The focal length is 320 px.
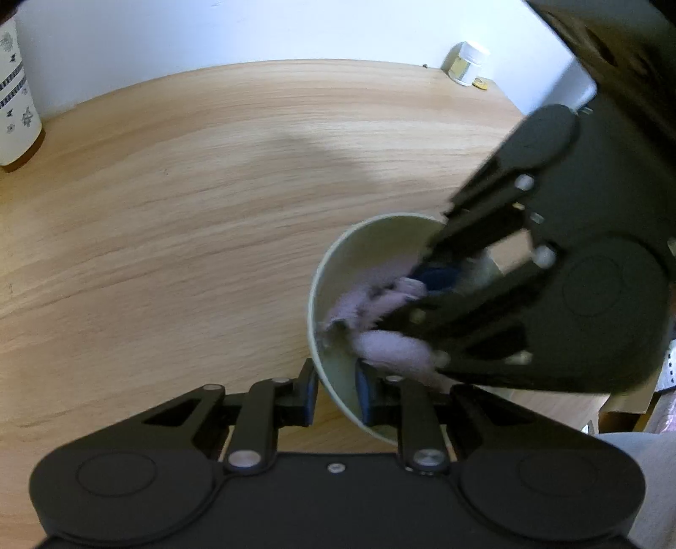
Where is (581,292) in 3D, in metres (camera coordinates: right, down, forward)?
(0.068, 0.001, 0.068)

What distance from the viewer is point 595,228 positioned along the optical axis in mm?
73

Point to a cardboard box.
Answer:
(621,405)

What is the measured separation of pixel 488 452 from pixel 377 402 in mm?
47

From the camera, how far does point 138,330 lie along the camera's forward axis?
167 mm

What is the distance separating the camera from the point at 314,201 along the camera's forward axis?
0.755 feet

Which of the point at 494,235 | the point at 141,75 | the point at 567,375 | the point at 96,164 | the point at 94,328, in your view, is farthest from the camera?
the point at 141,75

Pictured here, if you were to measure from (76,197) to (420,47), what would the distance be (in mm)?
432

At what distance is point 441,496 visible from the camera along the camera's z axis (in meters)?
0.045

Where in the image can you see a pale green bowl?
(363, 253)

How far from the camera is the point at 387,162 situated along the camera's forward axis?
0.866 ft

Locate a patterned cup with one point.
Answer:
(15, 105)

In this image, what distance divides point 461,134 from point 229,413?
357 mm

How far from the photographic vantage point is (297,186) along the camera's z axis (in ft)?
0.760

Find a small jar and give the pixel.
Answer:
(464, 63)

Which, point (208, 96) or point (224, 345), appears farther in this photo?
point (208, 96)

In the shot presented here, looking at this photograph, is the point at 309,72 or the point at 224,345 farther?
the point at 309,72

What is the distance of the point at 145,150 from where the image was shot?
212mm

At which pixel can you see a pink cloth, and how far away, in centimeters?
(392,344), 12.5 centimeters

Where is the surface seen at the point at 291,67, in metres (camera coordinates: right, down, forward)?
(-0.049, -0.247, 0.292)

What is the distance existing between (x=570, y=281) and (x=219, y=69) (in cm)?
36.4

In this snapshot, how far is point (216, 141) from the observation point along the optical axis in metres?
0.231
